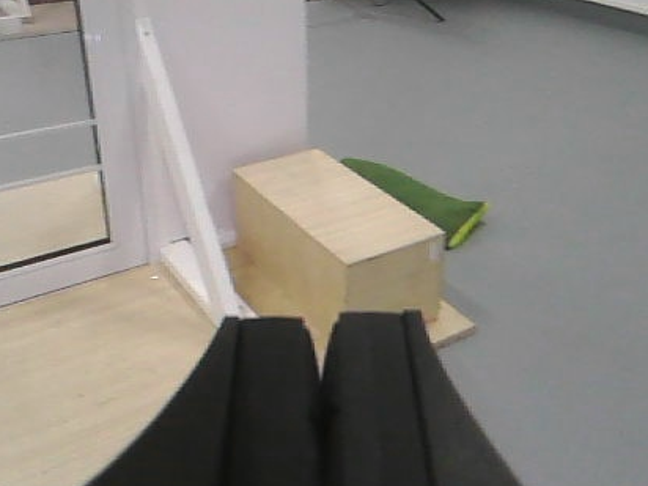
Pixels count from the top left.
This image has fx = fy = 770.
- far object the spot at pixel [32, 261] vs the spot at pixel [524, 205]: spot at pixel [524, 205]
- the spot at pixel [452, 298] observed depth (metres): 1.75
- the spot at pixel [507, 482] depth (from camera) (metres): 0.09
